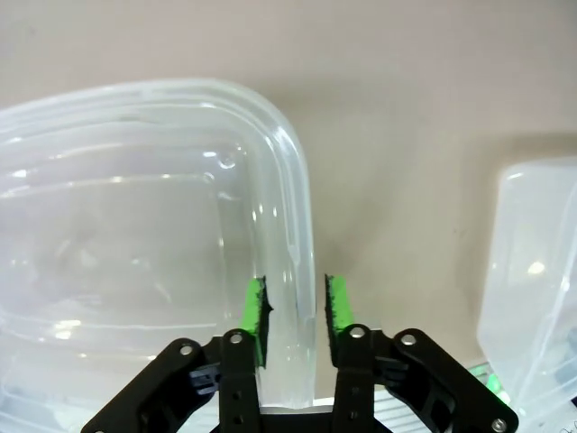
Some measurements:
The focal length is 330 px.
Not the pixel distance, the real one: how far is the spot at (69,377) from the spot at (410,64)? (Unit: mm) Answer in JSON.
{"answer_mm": 387}
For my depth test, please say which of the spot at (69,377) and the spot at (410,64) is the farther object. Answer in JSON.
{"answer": "spot at (69,377)"}
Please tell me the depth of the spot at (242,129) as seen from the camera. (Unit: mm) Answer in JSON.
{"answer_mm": 186}
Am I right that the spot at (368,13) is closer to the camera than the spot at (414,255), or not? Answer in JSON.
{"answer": true}
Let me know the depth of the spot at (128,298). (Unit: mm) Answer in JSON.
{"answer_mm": 216}
